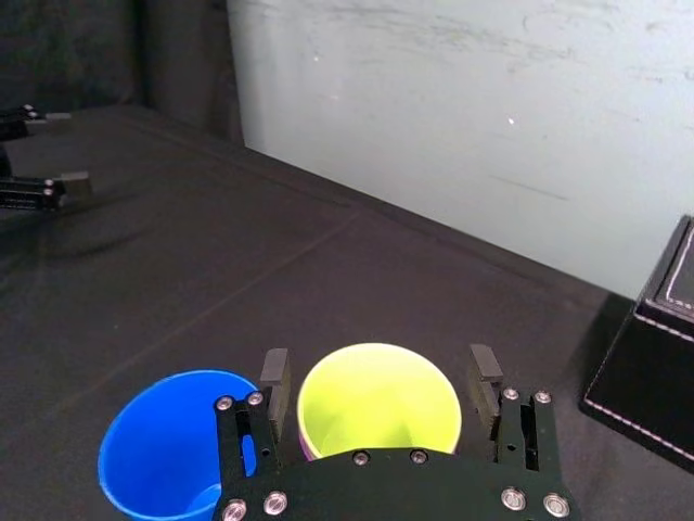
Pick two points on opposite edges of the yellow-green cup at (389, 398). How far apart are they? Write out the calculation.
True size ≈ 6.6 cm
Edge pixels: (297, 404), (457, 395)
Size in the image = √((457 - 297)² + (404 - 395)²) = 160 px
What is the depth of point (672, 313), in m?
0.211
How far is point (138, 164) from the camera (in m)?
0.565
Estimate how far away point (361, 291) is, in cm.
36.8
